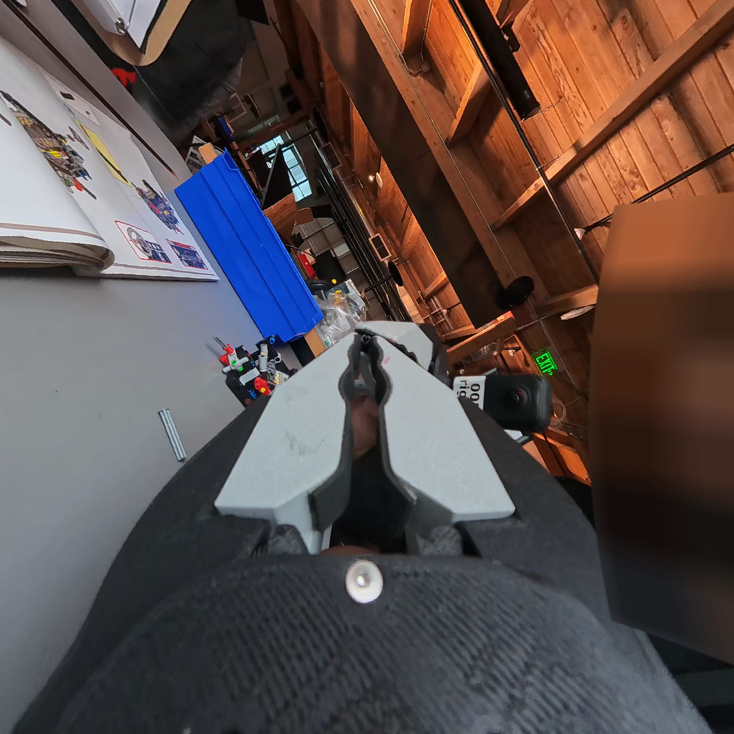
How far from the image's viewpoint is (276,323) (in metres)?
0.508

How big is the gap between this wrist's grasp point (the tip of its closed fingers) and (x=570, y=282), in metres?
4.350

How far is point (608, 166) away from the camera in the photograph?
2.613 m

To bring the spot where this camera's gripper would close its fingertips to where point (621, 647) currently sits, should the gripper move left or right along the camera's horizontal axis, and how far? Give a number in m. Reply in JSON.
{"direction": "right", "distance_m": 0.038}

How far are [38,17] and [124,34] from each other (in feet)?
0.338

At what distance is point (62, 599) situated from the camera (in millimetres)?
96

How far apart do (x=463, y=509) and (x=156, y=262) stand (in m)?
0.315

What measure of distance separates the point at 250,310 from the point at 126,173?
0.223 metres

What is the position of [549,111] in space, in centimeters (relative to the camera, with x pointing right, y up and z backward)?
(167.1, 233.9, -281.8)

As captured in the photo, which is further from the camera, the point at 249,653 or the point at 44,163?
the point at 44,163

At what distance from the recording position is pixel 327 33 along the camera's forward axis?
4.004 m

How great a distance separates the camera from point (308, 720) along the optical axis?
0.038 meters

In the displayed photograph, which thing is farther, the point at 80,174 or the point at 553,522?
the point at 80,174

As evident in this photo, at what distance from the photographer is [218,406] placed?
250 mm

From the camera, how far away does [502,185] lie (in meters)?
3.816

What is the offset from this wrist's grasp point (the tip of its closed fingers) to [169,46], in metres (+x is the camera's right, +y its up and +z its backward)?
(-0.575, 0.920, -0.747)

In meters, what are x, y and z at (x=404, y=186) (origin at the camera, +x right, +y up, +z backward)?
(0.509, 2.438, -4.165)

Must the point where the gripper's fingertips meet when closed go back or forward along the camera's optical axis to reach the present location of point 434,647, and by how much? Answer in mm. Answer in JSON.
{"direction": "back", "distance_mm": 109}

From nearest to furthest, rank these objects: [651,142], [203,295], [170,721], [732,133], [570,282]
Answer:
1. [170,721]
2. [203,295]
3. [732,133]
4. [651,142]
5. [570,282]

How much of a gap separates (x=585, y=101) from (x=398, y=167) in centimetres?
218.0

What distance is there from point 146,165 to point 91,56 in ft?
0.736

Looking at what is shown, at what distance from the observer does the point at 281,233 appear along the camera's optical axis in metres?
1.168

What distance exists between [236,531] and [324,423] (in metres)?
0.033

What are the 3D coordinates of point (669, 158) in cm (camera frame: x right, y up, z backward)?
(218.1, 150.6, -222.0)

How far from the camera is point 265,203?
0.886 metres

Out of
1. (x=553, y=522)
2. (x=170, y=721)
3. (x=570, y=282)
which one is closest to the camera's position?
(x=170, y=721)

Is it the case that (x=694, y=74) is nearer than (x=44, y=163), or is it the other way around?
(x=44, y=163)
